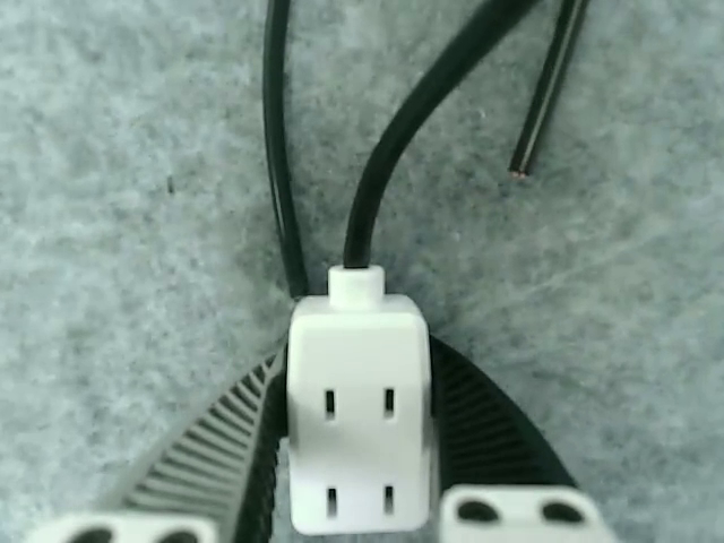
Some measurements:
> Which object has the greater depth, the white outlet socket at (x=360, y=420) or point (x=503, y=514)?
The white outlet socket at (x=360, y=420).
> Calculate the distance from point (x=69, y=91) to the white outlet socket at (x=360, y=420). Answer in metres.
0.09 m.
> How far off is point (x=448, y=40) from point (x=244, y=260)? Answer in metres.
0.06 m.
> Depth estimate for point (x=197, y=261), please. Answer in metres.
0.11 m.
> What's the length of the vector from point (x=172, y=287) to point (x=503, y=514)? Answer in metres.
0.08 m.
